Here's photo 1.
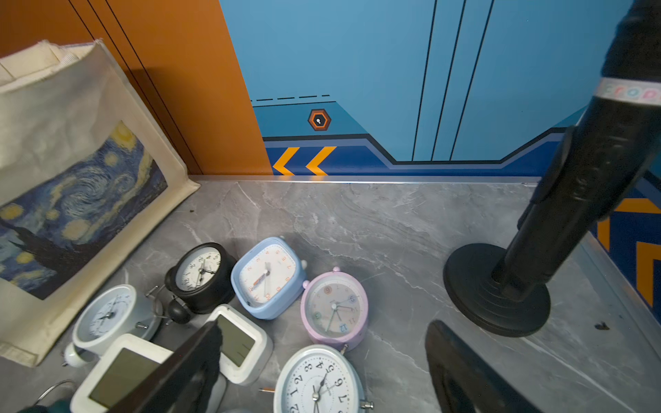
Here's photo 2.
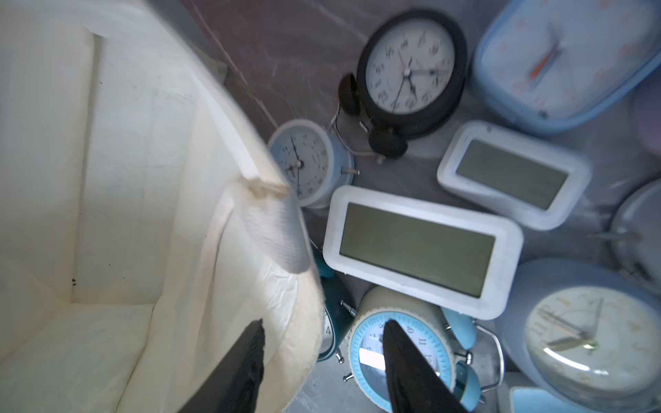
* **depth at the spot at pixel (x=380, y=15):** 23.5 centimeters
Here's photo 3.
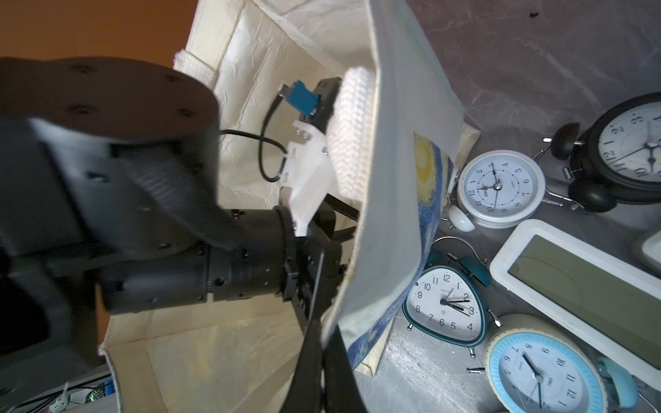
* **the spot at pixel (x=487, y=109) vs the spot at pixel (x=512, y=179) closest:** the spot at pixel (x=512, y=179)
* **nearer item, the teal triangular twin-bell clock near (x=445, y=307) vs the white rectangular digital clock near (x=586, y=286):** the white rectangular digital clock
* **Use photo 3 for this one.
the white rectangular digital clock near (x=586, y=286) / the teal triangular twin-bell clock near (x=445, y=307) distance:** 11.9 centimeters
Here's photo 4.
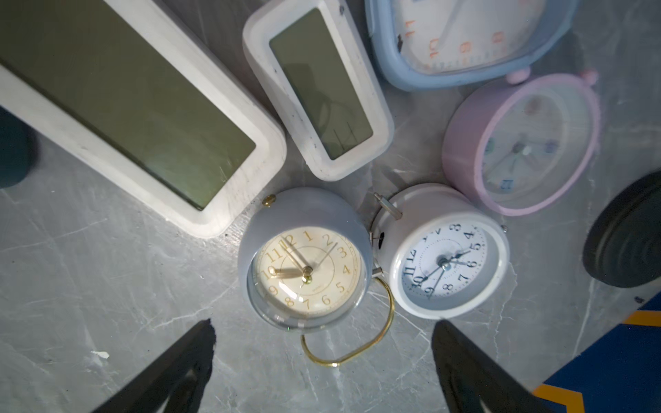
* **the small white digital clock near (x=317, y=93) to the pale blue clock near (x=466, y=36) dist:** 8.0 centimeters
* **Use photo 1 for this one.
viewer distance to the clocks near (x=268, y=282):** 32.0 centimeters
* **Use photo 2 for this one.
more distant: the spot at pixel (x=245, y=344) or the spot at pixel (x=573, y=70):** the spot at pixel (x=573, y=70)
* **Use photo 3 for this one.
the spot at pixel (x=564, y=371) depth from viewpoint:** 20.8 centimeters
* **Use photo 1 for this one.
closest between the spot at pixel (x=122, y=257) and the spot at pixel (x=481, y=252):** the spot at pixel (x=481, y=252)
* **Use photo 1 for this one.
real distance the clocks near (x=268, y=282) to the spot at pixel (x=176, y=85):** 43.2 centimeters
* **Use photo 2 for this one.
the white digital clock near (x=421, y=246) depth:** 18.0 centimeters
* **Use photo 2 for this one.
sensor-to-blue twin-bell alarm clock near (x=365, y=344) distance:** 19.7 centimeters
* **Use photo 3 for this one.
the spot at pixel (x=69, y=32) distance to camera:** 35.0 centimeters
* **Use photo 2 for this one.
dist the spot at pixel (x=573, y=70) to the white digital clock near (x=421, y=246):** 15.0 centimeters
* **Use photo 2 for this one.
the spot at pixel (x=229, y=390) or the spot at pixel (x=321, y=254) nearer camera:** the spot at pixel (x=229, y=390)
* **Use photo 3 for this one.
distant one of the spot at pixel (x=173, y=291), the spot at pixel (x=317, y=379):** the spot at pixel (x=173, y=291)
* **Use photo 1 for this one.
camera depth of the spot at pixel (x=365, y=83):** 41.6 centimeters
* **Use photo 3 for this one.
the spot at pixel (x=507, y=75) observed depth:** 30.3 centimeters
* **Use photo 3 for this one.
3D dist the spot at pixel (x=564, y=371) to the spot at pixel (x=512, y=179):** 17.0 centimeters
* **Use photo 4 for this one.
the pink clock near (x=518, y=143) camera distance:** 15.5 centimeters
